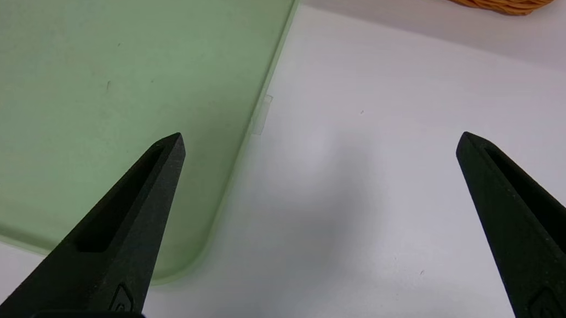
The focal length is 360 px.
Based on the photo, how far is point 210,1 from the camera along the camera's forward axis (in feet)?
0.898

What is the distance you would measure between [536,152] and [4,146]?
35.4cm

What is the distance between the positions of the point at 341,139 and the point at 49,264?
0.192 m

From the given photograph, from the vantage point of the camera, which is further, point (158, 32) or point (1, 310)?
point (158, 32)

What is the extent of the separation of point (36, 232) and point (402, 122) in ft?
0.793

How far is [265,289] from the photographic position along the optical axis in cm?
20.5

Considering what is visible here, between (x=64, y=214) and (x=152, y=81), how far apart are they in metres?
0.103

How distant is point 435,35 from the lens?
0.884 feet

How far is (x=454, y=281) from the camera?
20.8cm

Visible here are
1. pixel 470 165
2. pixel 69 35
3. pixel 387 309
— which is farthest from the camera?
pixel 69 35

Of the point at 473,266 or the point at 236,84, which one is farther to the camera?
the point at 236,84

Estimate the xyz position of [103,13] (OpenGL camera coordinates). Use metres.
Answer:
(-0.135, 0.110, -0.269)

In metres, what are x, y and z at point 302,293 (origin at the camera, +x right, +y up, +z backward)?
(0.011, -0.078, -0.205)

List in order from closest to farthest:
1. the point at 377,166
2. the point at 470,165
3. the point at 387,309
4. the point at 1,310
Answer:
the point at 1,310 → the point at 470,165 → the point at 387,309 → the point at 377,166

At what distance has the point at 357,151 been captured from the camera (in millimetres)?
236

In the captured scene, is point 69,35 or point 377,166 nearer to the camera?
point 377,166

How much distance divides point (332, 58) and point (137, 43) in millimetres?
143

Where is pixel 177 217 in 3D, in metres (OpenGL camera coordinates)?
(-0.064, -0.036, -0.218)

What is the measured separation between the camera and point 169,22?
267 millimetres

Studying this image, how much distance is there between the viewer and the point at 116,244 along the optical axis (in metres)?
0.074

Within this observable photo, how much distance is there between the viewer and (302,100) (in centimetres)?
24.8

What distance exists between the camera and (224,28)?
26.6 centimetres

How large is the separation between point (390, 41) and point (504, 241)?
8.30 inches
